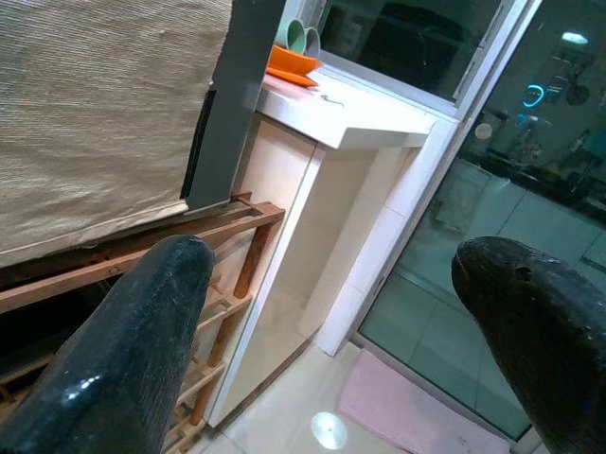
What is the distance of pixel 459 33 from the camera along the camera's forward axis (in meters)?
0.958

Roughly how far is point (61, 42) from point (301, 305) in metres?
0.752

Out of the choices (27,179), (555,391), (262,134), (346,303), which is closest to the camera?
(555,391)

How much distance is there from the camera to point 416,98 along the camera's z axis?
1.012m

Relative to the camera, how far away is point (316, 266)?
0.849 m

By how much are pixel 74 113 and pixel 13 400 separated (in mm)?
312

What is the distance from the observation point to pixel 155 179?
371 mm

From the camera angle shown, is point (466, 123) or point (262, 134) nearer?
point (262, 134)

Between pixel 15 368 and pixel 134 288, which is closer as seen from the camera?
pixel 134 288

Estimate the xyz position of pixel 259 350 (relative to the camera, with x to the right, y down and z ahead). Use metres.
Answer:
(-0.094, 0.275, 0.827)

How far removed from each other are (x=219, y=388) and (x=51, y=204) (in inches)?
24.57

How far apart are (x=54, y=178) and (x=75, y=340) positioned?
0.270m

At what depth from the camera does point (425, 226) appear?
1168 millimetres

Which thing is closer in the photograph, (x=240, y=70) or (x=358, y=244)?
(x=240, y=70)

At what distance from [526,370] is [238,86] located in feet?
1.321

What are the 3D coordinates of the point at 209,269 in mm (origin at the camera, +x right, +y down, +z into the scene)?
(-24, 12, 98)

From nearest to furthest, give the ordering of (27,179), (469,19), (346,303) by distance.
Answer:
1. (27,179)
2. (469,19)
3. (346,303)

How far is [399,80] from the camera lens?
103.2cm

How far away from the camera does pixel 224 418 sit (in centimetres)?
92.3

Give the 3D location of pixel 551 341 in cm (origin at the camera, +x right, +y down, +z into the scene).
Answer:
(4.4, 2.1, 6.7)

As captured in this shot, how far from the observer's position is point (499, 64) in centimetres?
95.2

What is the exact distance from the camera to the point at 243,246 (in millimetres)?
651

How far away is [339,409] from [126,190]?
0.932m
